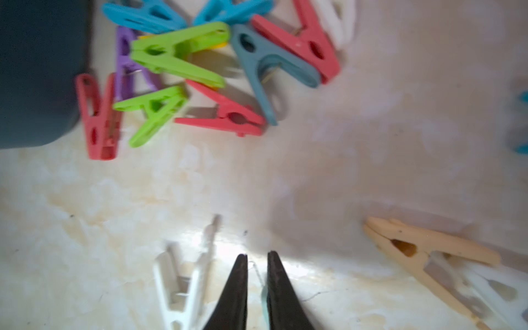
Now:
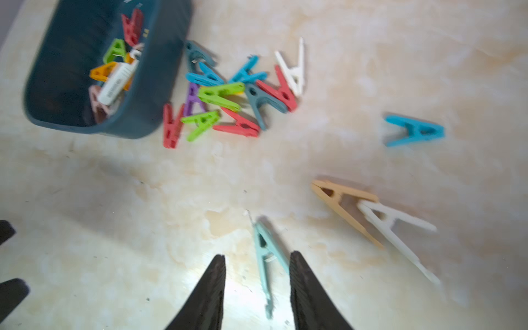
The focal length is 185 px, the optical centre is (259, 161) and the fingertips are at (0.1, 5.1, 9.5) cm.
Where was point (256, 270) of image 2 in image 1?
out of view
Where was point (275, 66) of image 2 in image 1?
out of view
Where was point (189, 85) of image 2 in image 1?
[118, 34]
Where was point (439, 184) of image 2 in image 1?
out of view
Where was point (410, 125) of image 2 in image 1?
out of view
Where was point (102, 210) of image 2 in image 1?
[20, 258]
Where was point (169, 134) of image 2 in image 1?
[96, 137]
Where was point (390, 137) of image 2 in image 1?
[523, 134]
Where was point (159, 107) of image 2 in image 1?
[69, 83]
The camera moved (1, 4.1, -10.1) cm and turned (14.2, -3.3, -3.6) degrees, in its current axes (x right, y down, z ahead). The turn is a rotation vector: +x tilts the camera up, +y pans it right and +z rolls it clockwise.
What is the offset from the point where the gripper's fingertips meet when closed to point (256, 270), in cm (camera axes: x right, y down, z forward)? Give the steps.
In image 1: out of view, so can't triangulate
Depth ≈ 19.3 cm
Right of the camera ≈ -0.2 cm
Down from the camera ≈ 10.6 cm
From the fingertips = (right, down, depth) - fingertips = (-0.2, 10.6, 19.3) - (0.1, 5.1, 9.5) = (-0.3, 5.5, 9.8) cm
Would closing now pinch that exact spot? no
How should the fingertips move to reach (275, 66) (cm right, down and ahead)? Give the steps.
In image 1: out of view, so can't triangulate
Depth ≈ 22.5 cm
Right of the camera ≈ 2.0 cm
Down from the camera ≈ -10.7 cm
From the fingertips = (right, down, depth) - fingertips = (2.0, -10.7, 22.5) - (0.1, 5.1, 9.5) = (1.9, -15.8, 13.0) cm
Would closing now pinch that exact spot? no
